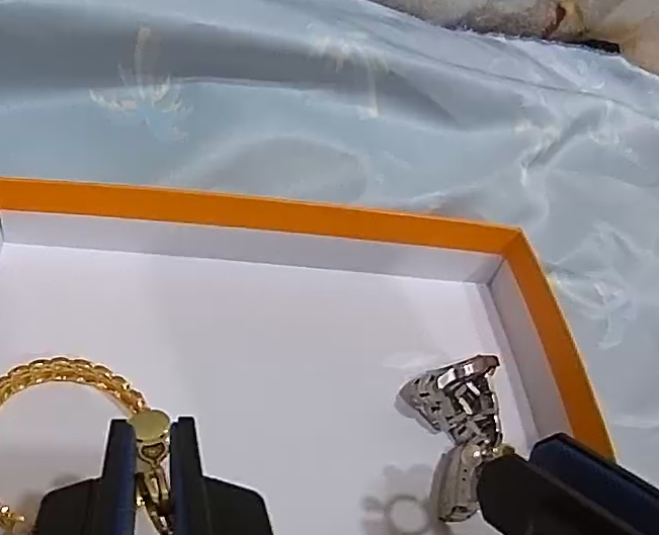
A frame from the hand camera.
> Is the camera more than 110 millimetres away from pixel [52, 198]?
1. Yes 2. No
1
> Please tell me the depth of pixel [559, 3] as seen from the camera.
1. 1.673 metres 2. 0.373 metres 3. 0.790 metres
2
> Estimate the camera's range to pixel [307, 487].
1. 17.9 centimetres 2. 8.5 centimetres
1
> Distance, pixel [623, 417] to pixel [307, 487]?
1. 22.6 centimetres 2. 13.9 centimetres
2
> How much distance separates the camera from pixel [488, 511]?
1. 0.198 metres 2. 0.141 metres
2
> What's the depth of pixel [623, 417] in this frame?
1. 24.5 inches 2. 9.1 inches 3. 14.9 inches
2
